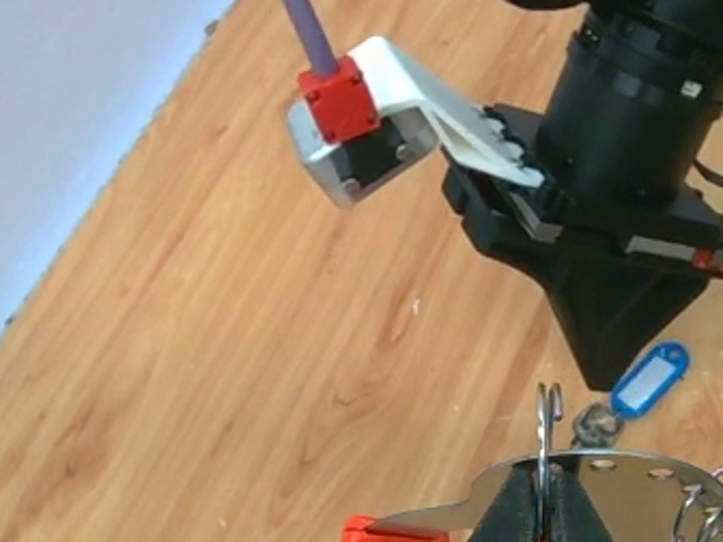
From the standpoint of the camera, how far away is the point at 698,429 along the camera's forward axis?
41.7 cm

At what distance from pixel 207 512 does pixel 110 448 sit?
0.10 meters

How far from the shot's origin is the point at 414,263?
0.58m

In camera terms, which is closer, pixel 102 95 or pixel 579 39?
pixel 579 39

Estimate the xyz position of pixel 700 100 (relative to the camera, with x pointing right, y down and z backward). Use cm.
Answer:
(11.3, -5.8, -30.2)

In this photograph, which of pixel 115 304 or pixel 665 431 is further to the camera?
pixel 115 304

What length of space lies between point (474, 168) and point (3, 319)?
56.5cm

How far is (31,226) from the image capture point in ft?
2.62

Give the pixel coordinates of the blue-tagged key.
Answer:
[648,379]

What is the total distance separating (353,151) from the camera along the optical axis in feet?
0.98

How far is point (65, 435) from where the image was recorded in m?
0.65

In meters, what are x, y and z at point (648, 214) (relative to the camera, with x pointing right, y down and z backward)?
(0.099, -0.020, -0.312)

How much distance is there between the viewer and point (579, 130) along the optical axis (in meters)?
0.32

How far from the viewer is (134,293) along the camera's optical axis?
0.71 metres

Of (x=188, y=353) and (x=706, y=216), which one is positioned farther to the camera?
(x=188, y=353)

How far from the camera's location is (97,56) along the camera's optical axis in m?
0.83

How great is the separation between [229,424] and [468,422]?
0.16 metres

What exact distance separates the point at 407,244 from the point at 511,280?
8.7 centimetres
